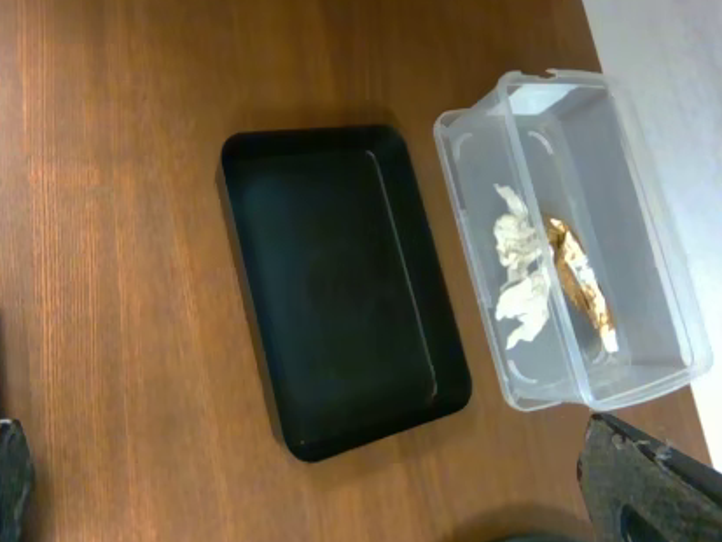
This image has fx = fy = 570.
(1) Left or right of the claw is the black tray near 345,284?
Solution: right
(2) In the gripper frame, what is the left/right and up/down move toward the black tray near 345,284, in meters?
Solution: right: 0.030 meters; down: 0.191 meters
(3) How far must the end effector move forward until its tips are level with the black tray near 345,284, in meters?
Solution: 0.389 meters
